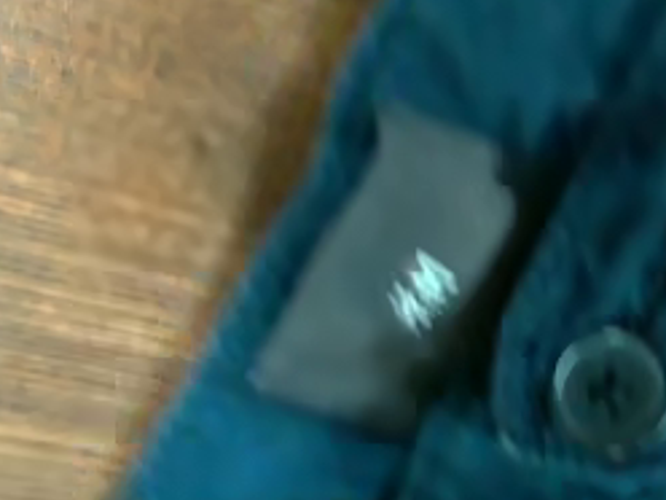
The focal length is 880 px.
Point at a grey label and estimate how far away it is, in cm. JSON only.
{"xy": [393, 267], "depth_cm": 11.7}
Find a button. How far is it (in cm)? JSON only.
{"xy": [613, 388], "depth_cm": 12.9}
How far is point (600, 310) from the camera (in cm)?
12.4
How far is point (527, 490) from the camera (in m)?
0.133
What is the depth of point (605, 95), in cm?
11.4
